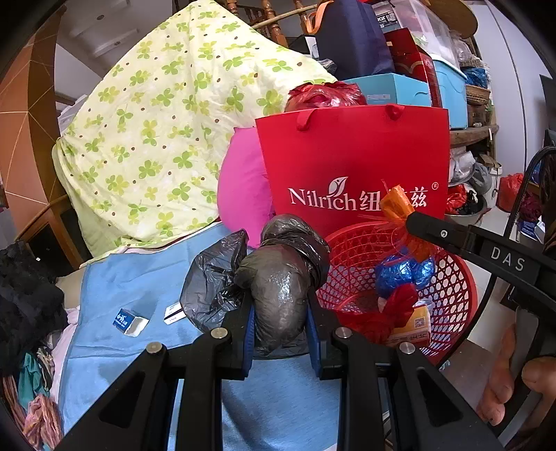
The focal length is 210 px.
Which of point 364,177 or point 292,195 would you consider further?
point 292,195

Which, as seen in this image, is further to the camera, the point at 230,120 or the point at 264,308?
the point at 230,120

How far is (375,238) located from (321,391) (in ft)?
0.826

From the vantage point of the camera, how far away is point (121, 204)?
832 mm

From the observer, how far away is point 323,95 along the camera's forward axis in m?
0.402

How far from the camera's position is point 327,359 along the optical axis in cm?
6.7

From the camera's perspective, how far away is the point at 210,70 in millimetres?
659

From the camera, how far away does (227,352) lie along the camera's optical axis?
7.0 centimetres

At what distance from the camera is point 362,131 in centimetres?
25.5

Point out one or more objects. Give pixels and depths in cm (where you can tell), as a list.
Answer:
- crumpled black plastic bag [278, 277]: 10.2 cm
- small blue box [130, 320]: 39.2 cm
- red Nilrich paper bag [354, 166]: 29.3 cm
- red mesh basket [455, 288]
- pink cushion [243, 194]: 55.3 cm
- white card [175, 312]: 41.3 cm

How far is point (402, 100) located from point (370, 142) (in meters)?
0.358

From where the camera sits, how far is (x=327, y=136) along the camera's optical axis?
11.01 inches

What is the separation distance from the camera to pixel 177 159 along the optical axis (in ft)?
3.081

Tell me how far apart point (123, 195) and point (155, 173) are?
0.205 metres

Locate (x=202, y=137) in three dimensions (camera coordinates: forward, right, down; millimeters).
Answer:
(904, -363, -485)

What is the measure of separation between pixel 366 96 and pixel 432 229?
0.584 metres

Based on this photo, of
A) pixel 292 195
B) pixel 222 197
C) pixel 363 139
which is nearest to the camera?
pixel 363 139

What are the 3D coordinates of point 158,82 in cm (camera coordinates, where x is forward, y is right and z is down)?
(75.9, -61.6, -80.9)
